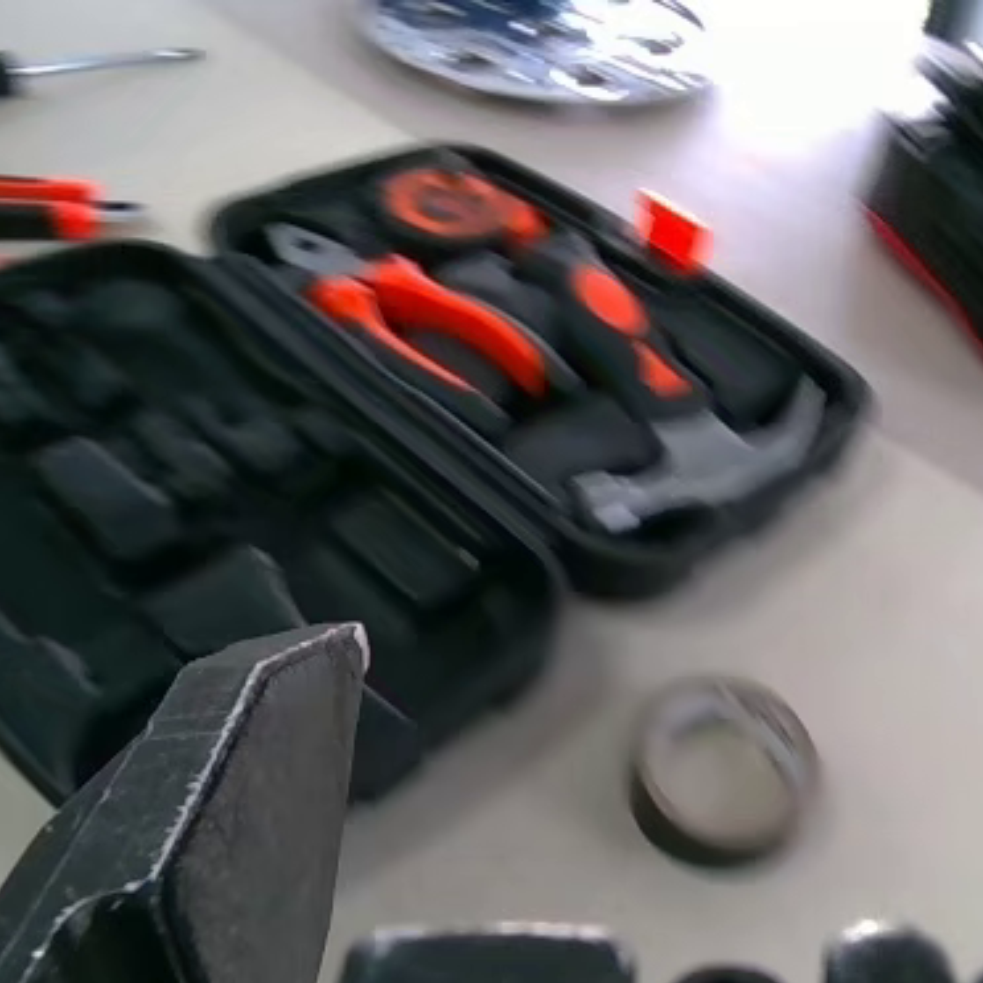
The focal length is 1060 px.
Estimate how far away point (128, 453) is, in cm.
31.1
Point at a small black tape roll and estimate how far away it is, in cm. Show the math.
Pixel: (722, 767)
Endpoints: (630, 771), (820, 771)
Size in the image = 820 - 630 = 190 px
Physical size ≈ 4.9 cm
Depth = focal length × physical size / size in the image = 1060 × 4.9 / 190 = 27.3 cm
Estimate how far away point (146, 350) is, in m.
0.341
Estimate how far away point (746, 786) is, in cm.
26.1
